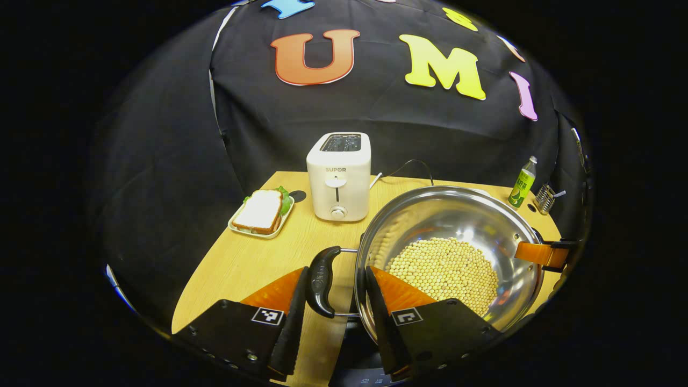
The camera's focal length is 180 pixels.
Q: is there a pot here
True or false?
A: True
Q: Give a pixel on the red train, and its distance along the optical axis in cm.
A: Not visible
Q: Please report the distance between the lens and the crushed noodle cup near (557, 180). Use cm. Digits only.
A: Not in frame
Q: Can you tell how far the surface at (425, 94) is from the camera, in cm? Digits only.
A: 44.1
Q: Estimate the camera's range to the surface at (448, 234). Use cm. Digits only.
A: 21.9
